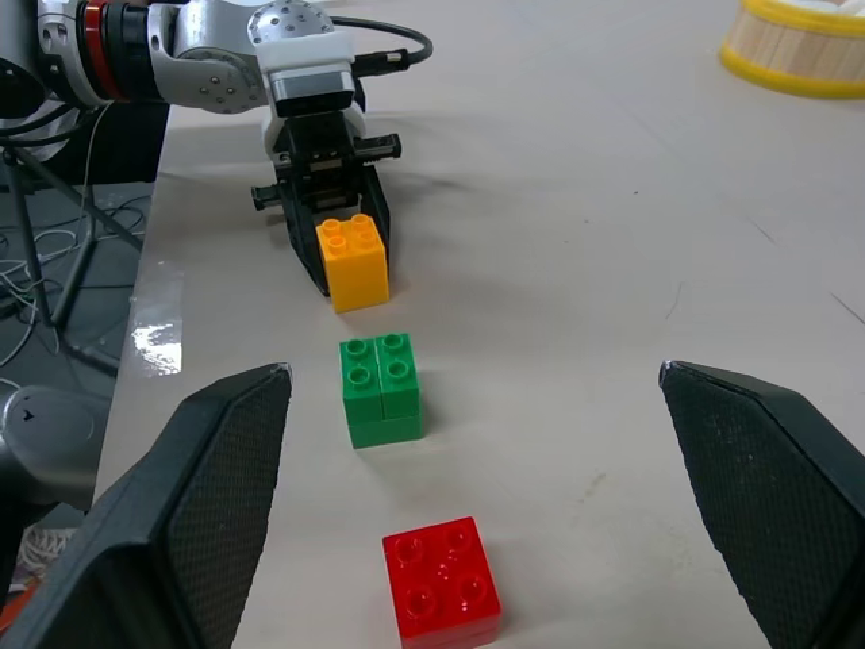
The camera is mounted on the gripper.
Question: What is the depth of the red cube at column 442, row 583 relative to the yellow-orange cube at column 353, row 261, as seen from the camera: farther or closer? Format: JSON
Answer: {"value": "closer"}

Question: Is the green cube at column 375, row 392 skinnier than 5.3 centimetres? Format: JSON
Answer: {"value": true}

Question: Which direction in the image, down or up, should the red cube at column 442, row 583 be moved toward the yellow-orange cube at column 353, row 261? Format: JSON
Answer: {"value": "up"}

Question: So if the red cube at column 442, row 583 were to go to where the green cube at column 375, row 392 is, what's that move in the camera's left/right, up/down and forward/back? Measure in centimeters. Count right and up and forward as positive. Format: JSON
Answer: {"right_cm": -2.5, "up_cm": 5.1, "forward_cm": 5.1}

